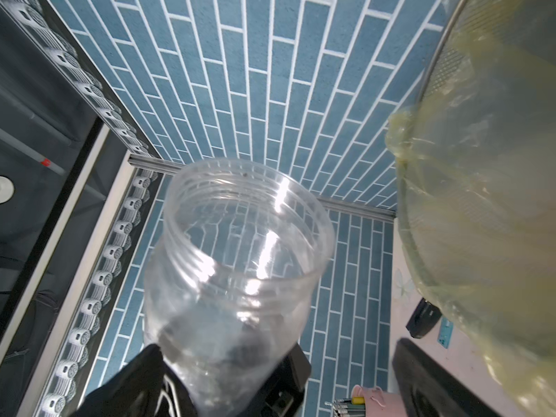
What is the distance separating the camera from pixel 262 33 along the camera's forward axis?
0.369 m

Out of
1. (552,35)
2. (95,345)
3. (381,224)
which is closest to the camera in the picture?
(552,35)

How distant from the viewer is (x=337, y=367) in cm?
68.9

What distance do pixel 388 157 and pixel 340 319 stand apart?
469 millimetres

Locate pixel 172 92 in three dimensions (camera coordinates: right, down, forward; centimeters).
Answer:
(-23.2, -23.8, 51.9)

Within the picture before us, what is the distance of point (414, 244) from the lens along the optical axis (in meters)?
0.198

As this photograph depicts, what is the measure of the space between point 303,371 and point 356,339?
65.2 cm

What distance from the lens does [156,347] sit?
0.286ft

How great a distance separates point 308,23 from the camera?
0.345 meters

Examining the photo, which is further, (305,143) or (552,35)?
(305,143)

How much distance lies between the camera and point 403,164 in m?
0.241

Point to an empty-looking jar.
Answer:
[239,270]

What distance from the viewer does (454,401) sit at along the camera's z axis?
0.063 m

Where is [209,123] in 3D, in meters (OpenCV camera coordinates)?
(-0.172, -0.197, 0.592)

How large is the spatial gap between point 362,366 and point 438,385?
0.767m

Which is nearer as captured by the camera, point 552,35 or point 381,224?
point 552,35

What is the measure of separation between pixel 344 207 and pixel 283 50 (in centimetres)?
53.8

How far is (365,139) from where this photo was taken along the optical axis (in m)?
0.535
